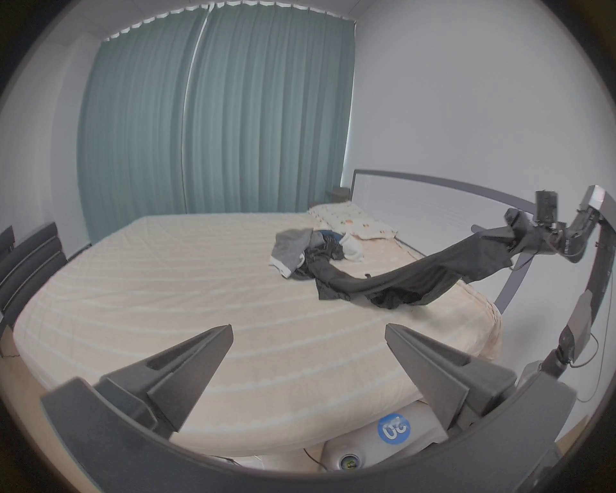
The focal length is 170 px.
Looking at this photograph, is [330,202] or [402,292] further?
[330,202]

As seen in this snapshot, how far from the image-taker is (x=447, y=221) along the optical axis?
67.4cm

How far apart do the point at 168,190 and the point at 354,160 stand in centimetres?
193.0

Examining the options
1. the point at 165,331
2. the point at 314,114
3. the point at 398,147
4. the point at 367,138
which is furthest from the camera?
the point at 314,114

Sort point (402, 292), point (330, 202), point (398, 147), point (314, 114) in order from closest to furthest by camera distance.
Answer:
point (402, 292) → point (398, 147) → point (314, 114) → point (330, 202)

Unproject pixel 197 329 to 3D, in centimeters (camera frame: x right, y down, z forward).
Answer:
(-27.7, 20.8, 34.5)

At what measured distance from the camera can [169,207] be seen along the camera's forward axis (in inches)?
55.98

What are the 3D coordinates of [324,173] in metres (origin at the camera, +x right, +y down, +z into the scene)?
(0.198, -0.825, 1.794)

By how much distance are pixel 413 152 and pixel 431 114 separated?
0.871ft

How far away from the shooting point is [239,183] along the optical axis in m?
1.563

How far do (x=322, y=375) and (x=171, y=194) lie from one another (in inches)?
77.72

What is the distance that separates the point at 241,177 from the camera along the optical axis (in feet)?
5.090

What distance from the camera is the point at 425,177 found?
0.775 m

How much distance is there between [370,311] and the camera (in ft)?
1.539

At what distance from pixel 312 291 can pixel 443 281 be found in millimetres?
382

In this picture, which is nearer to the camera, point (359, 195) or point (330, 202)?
point (359, 195)

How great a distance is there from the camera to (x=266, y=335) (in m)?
0.369

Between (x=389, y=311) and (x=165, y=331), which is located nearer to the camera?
(x=165, y=331)

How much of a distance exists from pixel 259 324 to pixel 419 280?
0.427 meters

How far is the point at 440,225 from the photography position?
0.711 metres

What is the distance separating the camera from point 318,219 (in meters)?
1.313

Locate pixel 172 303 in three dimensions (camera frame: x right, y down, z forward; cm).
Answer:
(-40.6, 17.0, 40.0)

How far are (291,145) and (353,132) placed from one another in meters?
0.660
